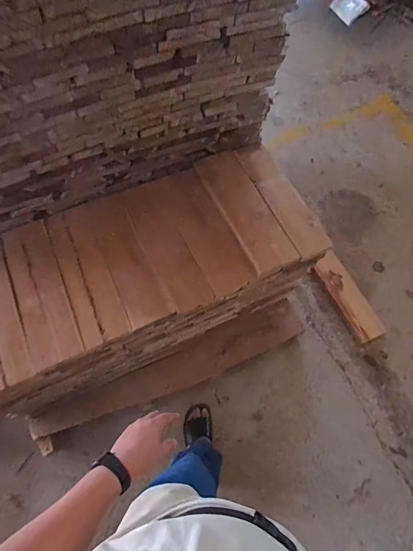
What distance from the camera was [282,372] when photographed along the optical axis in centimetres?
143.0

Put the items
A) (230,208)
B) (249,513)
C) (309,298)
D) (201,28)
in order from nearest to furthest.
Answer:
(249,513) < (201,28) < (230,208) < (309,298)

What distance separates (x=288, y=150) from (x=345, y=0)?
3.497ft

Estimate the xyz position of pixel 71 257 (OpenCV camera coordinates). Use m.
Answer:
(-0.416, -0.056, 1.069)

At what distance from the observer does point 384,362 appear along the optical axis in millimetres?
1519

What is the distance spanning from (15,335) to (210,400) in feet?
2.54

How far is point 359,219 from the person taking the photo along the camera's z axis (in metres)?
1.76

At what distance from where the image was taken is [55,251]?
1064 mm

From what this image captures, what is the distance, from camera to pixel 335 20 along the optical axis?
2.28 metres

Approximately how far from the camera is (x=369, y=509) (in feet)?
4.24

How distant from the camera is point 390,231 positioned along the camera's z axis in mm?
1731

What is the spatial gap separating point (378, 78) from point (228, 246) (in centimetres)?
189.0

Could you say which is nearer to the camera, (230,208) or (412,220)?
(230,208)

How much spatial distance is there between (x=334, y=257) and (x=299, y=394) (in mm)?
643

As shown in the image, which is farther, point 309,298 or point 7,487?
point 309,298

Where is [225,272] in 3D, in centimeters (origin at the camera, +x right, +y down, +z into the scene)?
(5.5, -1.0, 102.9)

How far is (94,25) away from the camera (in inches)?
28.33

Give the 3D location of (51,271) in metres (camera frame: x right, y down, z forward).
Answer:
(-0.464, -0.013, 1.038)

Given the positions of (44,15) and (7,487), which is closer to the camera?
(44,15)

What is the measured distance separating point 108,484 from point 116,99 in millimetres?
855

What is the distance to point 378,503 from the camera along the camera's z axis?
1303mm

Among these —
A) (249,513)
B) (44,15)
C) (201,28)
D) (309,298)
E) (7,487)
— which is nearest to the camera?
(249,513)

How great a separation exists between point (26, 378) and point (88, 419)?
531 millimetres
